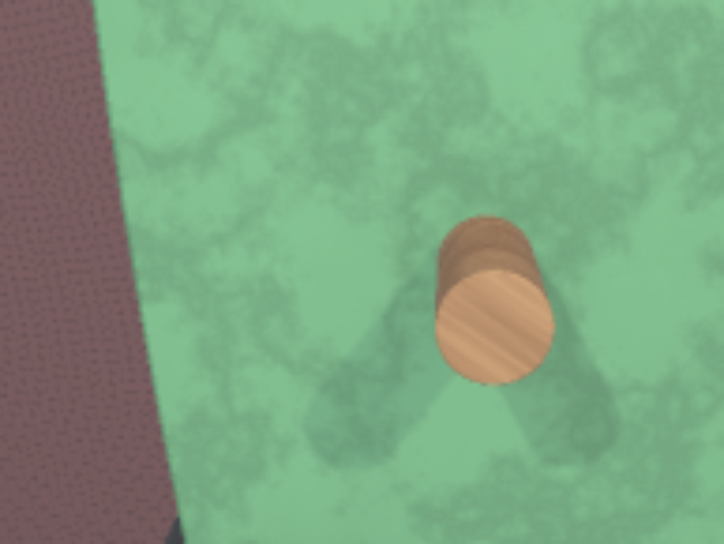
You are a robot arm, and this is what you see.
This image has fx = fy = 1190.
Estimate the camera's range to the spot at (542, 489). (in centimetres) Roughly 44.3 cm from the viewpoint.
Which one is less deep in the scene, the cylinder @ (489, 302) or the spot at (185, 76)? It's the cylinder @ (489, 302).
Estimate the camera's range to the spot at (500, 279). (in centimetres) It's 33.9 cm away.
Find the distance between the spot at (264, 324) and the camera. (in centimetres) I'd estimate 43.4 cm.
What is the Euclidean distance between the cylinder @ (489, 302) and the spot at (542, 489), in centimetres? 12.9 cm
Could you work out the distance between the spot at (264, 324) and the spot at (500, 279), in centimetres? Around 12.2 cm, point to point.
